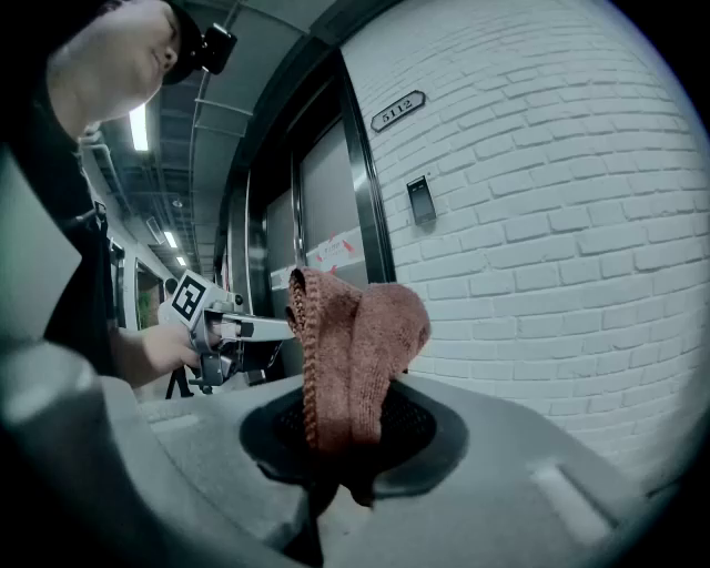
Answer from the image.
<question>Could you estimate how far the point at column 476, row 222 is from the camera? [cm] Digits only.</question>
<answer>39.8</answer>
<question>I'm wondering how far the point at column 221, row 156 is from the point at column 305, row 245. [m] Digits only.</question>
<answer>2.067</answer>
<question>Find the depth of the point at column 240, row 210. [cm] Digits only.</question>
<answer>219.9</answer>
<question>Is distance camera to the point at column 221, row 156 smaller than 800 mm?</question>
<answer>No</answer>
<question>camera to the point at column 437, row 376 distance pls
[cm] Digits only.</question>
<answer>48.7</answer>
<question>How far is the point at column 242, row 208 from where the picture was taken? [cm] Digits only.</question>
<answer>221.2</answer>
